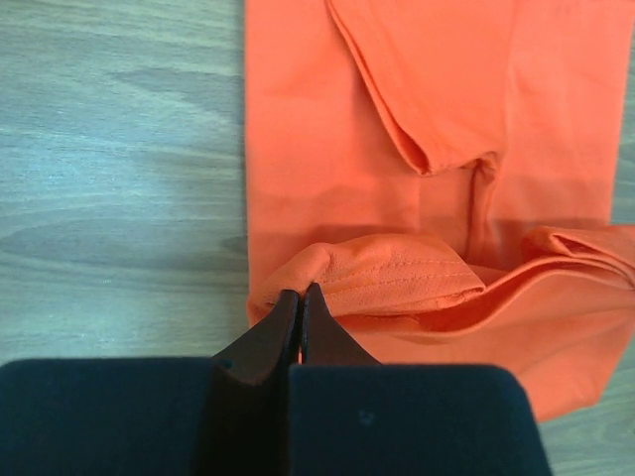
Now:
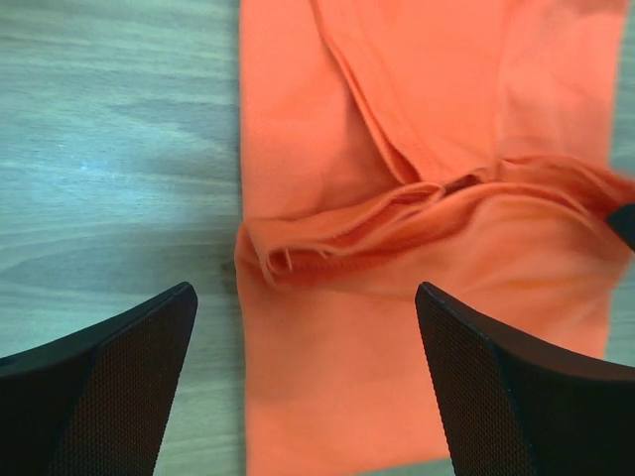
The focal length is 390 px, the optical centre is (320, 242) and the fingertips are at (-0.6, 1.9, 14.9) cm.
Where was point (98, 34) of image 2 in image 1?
out of view
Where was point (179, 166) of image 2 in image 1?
[181, 137]
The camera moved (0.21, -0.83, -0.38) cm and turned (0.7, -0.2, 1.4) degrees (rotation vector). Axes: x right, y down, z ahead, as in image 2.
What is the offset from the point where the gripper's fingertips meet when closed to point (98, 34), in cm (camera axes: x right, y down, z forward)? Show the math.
Match in image 1: out of view, so can't triangulate
Estimated depth ≈ 16.7 cm
Right of the camera ≈ -9.6 cm
Down from the camera ≈ -9.1 cm
Offset = (right, down, depth) - fingertips = (-9.6, -9.1, 16.7) - (-0.6, 1.9, 14.9) = (-9.0, -11.0, 1.8) cm
Between the fingers? no
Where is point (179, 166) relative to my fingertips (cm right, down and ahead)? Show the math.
Match in image 1: (181, 137)
Lens distortion: small
Without the rotation = (181, 137) rotated by (-0.7, 0.2, -1.4) degrees = (181, 146)
Disparity in y = 146 - 166 = -20 px
Pixels from centre = 146 - 242 = -96 px
Depth = (focal length · move down - pixels from centre · move ahead) / disparity = (390 · (-0.83) - (-96) · (-0.38)) / (-20) = (-323.7 - 36.48) / (-20) = -360.18 / (-20) = 18.0 cm
Right of the camera = (x - centre x) · depth / focal length = (179 - 320) · 18.0 / 390 = -6.5 cm
Down from the camera = (y - centre y) · depth / focal length = (166 - 242) · 18.0 / 390 = -3.5 cm
Offset = (right, down, depth) - fingertips = (-6.5, -3.5, 18.0) - (-0.6, 1.9, 14.9) = (-5.9, -5.4, 3.1) cm
Between the fingers? no
